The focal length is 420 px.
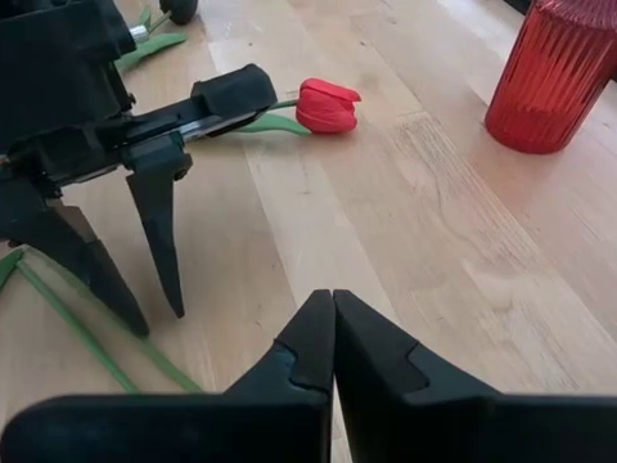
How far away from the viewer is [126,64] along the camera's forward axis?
35.1 cm

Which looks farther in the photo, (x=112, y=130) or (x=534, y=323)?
(x=534, y=323)

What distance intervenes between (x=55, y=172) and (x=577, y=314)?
25.6 cm

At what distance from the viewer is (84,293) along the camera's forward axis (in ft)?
0.718

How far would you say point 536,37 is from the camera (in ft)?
0.796

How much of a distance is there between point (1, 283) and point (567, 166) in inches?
13.78

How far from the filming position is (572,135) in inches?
11.05

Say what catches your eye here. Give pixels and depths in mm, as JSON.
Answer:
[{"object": "red tulip", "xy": [327, 106], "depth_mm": 283}]

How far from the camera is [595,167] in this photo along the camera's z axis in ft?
0.912

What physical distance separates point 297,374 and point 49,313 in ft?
0.660

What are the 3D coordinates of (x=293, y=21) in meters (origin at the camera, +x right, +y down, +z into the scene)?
(-0.015, -0.206, 0.406)

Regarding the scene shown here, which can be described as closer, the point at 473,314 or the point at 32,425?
the point at 32,425

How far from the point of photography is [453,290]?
0.726 ft

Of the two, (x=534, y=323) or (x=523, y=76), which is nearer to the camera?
(x=534, y=323)

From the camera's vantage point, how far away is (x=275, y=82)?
1.113 ft

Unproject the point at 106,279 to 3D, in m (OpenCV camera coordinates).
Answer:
(-0.092, 0.022, 0.186)

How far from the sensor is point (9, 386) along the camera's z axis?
18.8cm

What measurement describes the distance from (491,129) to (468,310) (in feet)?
0.481
